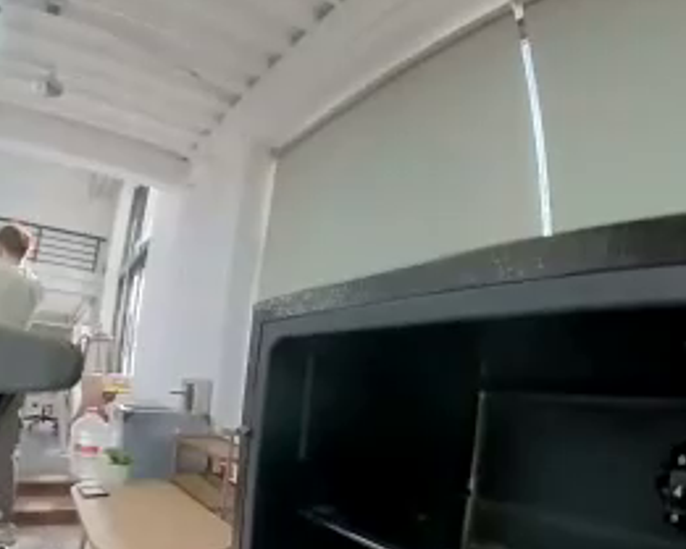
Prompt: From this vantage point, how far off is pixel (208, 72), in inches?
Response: From the lens, pixel (208, 72) is about 94.2 in away.

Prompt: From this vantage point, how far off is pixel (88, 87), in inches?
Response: From the lens, pixel (88, 87) is about 94.7 in away.

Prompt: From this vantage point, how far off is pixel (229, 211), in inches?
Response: From the lens, pixel (229, 211) is about 98.8 in away.

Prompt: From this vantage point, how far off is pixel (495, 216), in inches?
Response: From the lens, pixel (495, 216) is about 54.2 in away.

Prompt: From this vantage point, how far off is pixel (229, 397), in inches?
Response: From the lens, pixel (229, 397) is about 83.8 in away.

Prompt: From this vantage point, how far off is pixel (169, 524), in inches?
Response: From the lens, pixel (169, 524) is about 44.3 in away.

